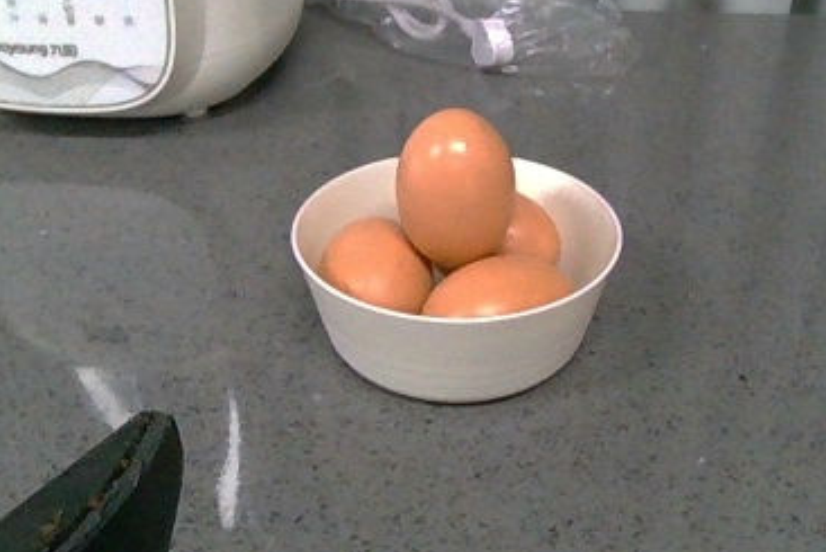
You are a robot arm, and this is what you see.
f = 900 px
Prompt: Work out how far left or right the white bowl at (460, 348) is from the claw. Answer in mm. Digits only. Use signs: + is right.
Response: -5

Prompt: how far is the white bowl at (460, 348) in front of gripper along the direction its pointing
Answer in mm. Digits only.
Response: 149

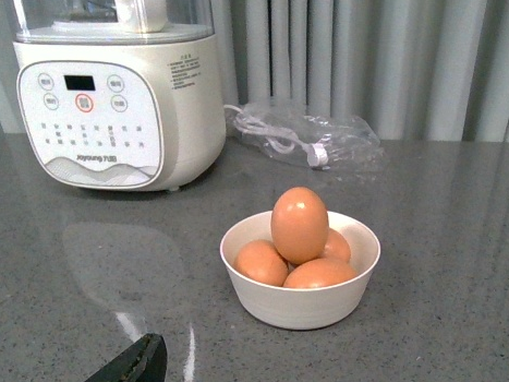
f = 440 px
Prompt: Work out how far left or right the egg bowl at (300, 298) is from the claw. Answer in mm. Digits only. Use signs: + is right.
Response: -6

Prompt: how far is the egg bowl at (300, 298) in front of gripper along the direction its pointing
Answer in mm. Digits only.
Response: 148

